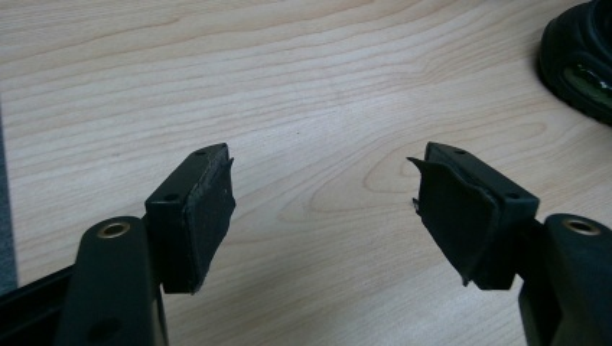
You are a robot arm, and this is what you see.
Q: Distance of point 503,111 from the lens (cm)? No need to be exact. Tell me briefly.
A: Its depth is about 19 centimeters.
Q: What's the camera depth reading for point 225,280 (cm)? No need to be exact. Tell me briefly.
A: The depth is 13 centimeters.
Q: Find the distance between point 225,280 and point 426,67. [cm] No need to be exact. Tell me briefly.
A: Around 17 centimeters, point to point.
